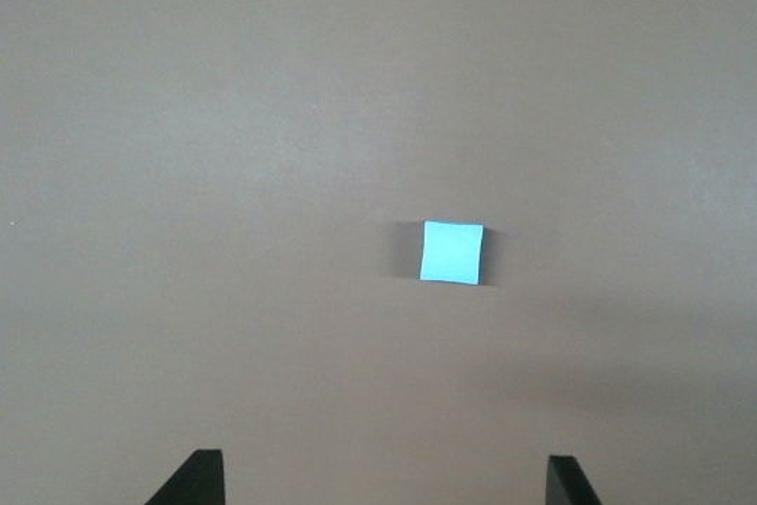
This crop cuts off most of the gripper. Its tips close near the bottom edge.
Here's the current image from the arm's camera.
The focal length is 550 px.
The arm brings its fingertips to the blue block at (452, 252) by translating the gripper 1.6 in right, 2.1 in up and 15.9 in forward.
